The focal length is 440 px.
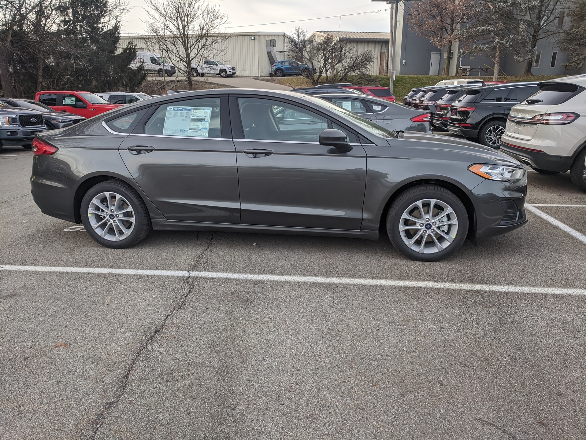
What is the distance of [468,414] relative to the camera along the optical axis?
2.33 m

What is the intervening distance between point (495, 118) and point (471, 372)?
33.7ft

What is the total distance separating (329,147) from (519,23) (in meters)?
31.8

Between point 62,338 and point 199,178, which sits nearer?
point 62,338

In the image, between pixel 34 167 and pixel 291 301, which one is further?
pixel 34 167

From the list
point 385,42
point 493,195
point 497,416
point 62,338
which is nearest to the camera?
point 497,416

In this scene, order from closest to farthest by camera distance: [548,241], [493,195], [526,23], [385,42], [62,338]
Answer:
[62,338] < [493,195] < [548,241] < [526,23] < [385,42]

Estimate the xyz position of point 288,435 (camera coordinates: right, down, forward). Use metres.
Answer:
(-0.02, 1.08, 2.21)

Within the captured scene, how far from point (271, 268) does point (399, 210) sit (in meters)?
1.35

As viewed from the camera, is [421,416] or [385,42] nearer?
[421,416]

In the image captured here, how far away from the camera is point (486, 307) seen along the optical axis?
347cm

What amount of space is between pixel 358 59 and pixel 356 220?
2617 cm

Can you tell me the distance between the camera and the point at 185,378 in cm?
264

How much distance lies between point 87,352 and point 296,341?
1378 millimetres

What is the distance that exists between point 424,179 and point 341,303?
59.7 inches

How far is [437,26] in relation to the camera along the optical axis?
33344mm

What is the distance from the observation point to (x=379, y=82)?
31531 millimetres

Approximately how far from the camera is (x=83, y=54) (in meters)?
24.3

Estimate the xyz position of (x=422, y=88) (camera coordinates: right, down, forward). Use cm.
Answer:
(658, -669, 2253)

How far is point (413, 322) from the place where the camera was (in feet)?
10.7

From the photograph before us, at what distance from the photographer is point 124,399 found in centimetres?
247

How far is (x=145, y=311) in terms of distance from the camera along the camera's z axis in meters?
3.45

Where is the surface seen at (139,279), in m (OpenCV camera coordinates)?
(-1.39, 0.54, 4.01)
